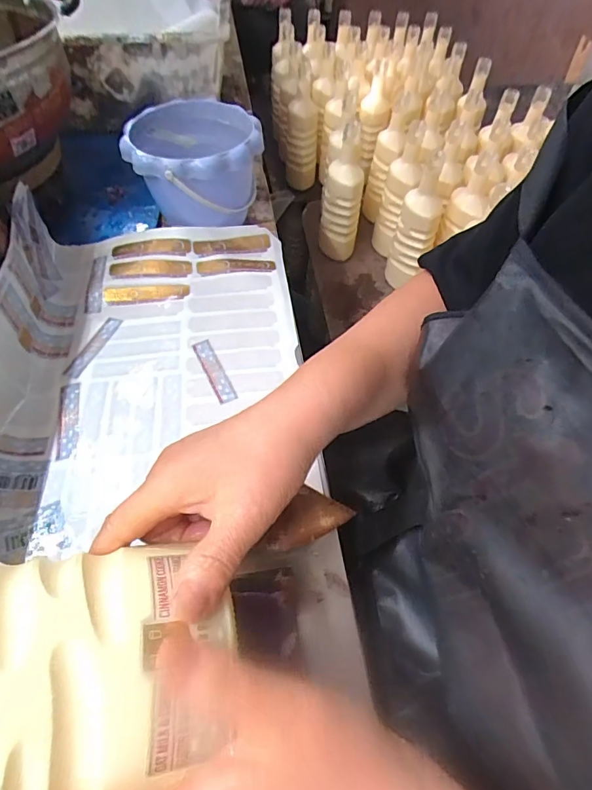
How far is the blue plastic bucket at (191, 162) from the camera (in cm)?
54.3
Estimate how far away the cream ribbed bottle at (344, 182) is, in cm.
93.4
